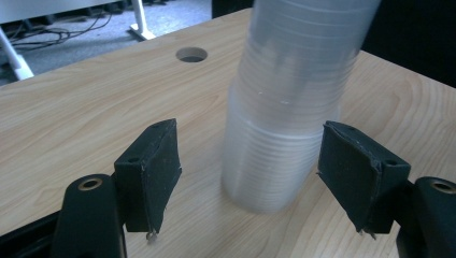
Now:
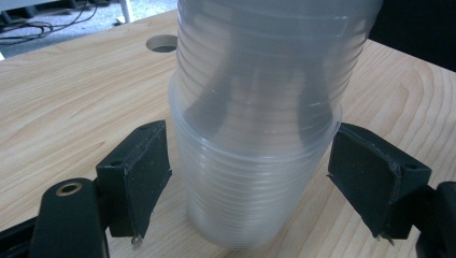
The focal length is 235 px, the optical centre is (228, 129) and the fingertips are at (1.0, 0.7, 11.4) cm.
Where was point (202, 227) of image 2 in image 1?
[235, 195]
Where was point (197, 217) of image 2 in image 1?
[231, 188]
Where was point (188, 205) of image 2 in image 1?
[223, 180]
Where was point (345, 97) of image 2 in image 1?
[345, 102]
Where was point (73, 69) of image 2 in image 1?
[119, 75]
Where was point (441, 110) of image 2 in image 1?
[426, 114]
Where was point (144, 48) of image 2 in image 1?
[175, 59]
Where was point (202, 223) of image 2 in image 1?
[236, 190]
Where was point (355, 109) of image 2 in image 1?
[353, 112]
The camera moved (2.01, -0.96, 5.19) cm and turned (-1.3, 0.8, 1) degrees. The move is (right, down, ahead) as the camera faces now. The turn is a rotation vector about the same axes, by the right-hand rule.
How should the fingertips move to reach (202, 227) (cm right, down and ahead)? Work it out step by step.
Same point in image 1: (235, 195)
Lens distortion: small
With the camera's turn undone = (235, 195) rotated by (1.3, -0.8, -1) degrees = (233, 189)
Shift in y = 189 − 227 = -38 px
Pixels from centre = 189 − 129 = 60 px
Depth = (focal length × move down − pixels from centre × move ahead) ÷ shift = (235 × (-0.96) − 60 × 5.19) ÷ (-38) = (-225.6 − 311.4) ÷ (-38) = -537 ÷ (-38) = 14.1 cm
Right of the camera = (x − centre x) × depth ÷ focal length = (202 − 228) × 14.1 ÷ 235 = -1.6 cm
Down from the camera = (y − centre y) × depth ÷ focal length = (227 − 129) × 14.1 ÷ 235 = 5.9 cm
From the fingertips = (right, down, depth) − fingertips = (-1.6, 5.9, 14.1) − (1.0, 0.7, 11.4) = (-2.6, 5.2, 2.7) cm
Between the fingers? no
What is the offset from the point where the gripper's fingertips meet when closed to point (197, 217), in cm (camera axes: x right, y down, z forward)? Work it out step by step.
Same point in image 1: (231, 188)
Lens distortion: small
With the camera's turn undone = (231, 188) rotated by (1.3, -0.8, -1) degrees = (229, 182)
Shift in y = 182 − 217 = -35 px
Pixels from centre = 182 − 129 = 53 px
Depth = (focal length × move down − pixels from centre × move ahead) ÷ shift = (235 × (-0.96) − 53 × 5.19) ÷ (-35) = (-225.6 − 275.07) ÷ (-35) = -500.67 ÷ (-35) = 14.3 cm
Right of the camera = (x − centre x) × depth ÷ focal length = (197 − 228) × 14.3 ÷ 235 = -1.9 cm
Down from the camera = (y − centre y) × depth ÷ focal length = (217 − 129) × 14.3 ÷ 235 = 5.4 cm
From the fingertips = (right, down, depth) − fingertips = (-1.9, 5.4, 14.3) − (1.0, 0.7, 11.4) = (-2.9, 4.7, 2.9) cm
Between the fingers? no
